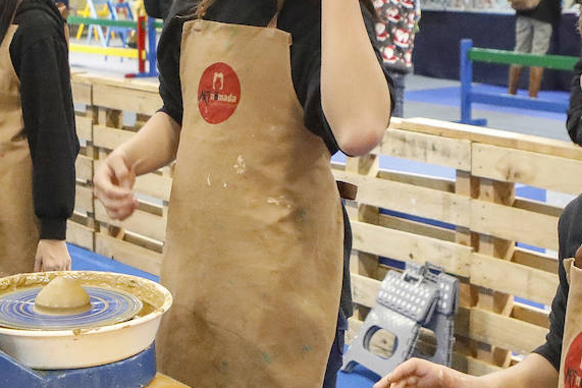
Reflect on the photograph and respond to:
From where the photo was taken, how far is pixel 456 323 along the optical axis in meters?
4.42

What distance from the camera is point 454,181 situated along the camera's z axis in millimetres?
4502

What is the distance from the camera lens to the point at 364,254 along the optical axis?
4.86 m

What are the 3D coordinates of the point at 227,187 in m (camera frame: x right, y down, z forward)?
(-0.11, -0.01, 2.13)

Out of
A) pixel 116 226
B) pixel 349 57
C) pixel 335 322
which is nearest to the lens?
pixel 349 57

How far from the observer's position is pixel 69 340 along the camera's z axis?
1744 millimetres

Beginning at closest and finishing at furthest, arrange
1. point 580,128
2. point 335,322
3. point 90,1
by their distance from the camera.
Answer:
point 335,322 → point 580,128 → point 90,1

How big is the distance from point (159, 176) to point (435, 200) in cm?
177

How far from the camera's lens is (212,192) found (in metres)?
2.16

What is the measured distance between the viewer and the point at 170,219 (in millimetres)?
2291

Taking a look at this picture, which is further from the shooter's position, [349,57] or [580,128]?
[580,128]

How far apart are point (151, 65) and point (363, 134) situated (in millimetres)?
12752

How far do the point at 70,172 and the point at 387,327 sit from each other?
6.04 ft

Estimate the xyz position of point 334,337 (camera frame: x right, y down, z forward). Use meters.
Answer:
(0.08, 0.27, 2.24)

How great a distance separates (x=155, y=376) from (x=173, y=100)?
65 centimetres

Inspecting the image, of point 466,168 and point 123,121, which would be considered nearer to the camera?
point 466,168

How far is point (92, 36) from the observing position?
17.7 m

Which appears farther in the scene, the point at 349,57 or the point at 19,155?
the point at 19,155

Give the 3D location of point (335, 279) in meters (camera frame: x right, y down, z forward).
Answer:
(0.08, 0.16, 2.20)

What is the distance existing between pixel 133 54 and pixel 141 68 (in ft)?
2.75

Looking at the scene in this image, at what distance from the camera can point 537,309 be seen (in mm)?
4792

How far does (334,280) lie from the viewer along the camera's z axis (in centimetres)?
220

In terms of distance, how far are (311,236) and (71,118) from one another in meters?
1.07
